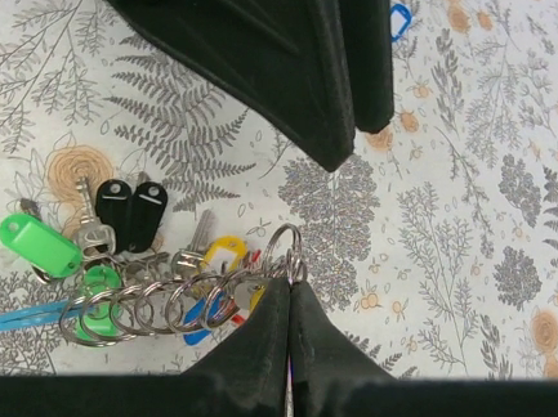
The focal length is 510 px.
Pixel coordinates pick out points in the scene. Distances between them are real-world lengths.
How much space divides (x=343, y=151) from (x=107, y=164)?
0.219 m

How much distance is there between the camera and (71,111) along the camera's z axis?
32.4 cm

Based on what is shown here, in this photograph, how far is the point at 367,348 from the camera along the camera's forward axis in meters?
0.377

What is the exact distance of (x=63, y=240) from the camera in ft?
0.965

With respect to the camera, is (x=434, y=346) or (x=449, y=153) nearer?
(x=434, y=346)

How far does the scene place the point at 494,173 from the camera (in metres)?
0.479

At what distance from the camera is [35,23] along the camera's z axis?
32.7cm

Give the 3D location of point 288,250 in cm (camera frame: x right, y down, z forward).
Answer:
(0.7, 3.0, 36.4)

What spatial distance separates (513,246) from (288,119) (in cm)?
39.1

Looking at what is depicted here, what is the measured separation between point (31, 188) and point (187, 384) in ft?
1.004

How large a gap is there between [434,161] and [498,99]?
0.120 meters

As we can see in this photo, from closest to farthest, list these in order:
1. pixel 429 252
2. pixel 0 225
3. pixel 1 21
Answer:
pixel 0 225 < pixel 1 21 < pixel 429 252

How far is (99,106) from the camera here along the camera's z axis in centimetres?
33.3

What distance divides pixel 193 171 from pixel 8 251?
124 millimetres

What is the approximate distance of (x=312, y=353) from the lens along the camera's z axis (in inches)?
3.52

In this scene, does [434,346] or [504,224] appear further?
[504,224]

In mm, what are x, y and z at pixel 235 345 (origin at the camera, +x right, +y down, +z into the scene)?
(-8, 26, 94)

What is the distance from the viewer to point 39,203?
30.4 centimetres

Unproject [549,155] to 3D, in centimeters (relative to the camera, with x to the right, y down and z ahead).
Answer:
(28.5, -5.6, 52.3)

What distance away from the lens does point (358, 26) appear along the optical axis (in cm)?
15.5

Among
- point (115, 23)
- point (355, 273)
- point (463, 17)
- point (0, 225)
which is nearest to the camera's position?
point (0, 225)

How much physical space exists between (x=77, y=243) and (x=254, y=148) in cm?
14.0

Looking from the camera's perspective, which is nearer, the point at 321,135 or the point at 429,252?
the point at 321,135
